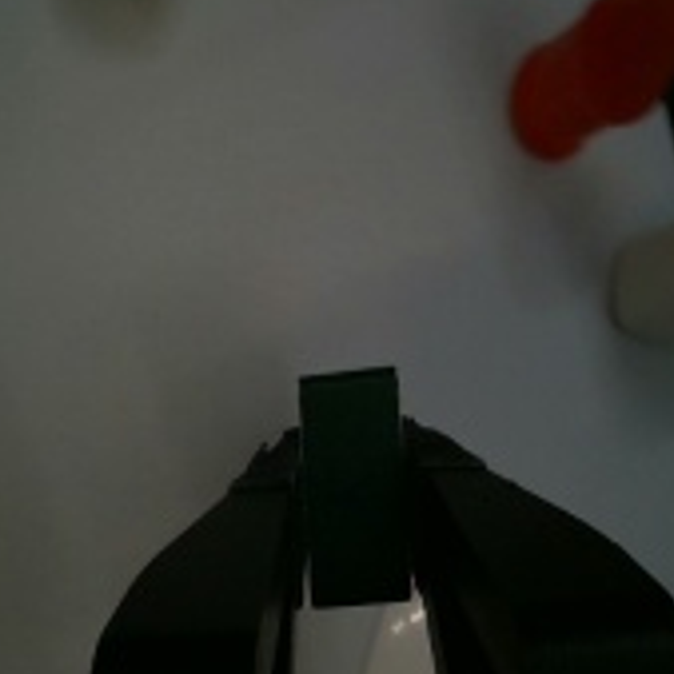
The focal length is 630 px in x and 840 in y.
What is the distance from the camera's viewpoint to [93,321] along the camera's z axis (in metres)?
0.186

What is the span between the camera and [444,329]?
0.211 metres

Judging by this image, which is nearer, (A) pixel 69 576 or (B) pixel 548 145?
(A) pixel 69 576

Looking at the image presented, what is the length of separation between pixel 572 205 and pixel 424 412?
0.078 m

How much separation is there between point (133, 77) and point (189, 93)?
0.056 feet

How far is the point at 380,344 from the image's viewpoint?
20.5cm

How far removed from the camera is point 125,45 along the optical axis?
193 millimetres

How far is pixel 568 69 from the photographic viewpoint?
0.193 m

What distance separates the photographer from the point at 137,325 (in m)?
0.188

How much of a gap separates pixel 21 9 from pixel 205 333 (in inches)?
3.57

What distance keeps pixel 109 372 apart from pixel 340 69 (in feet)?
0.339

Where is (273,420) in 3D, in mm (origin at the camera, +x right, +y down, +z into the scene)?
(-20, 20, 196)

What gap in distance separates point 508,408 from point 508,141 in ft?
0.227

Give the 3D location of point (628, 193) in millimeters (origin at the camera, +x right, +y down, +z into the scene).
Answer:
(105, -39, 231)

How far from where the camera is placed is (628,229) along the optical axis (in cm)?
23.0

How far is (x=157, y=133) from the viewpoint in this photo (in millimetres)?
193

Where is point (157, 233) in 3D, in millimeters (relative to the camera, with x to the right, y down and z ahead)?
(-55, -24, 191)

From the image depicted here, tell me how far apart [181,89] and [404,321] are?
0.089 m

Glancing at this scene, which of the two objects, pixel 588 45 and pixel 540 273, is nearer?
pixel 588 45

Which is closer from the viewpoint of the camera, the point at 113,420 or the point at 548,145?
the point at 113,420

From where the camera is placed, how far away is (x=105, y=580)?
0.182 metres
